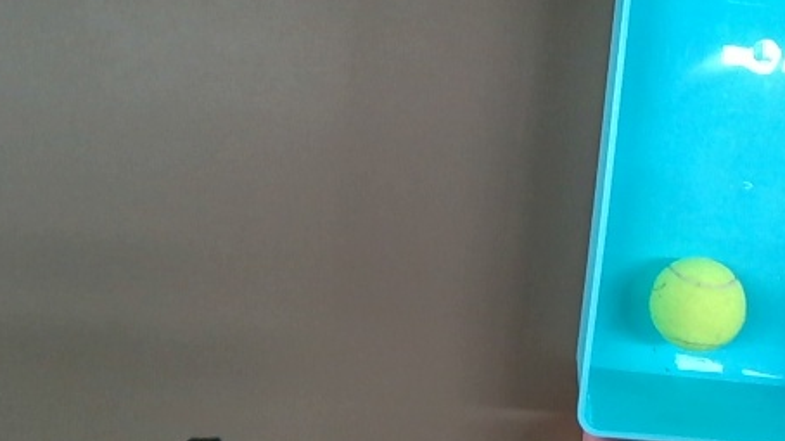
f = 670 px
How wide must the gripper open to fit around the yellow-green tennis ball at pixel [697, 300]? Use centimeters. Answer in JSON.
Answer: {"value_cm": 6.4}
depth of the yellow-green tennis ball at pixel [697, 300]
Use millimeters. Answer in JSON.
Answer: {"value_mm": 449}
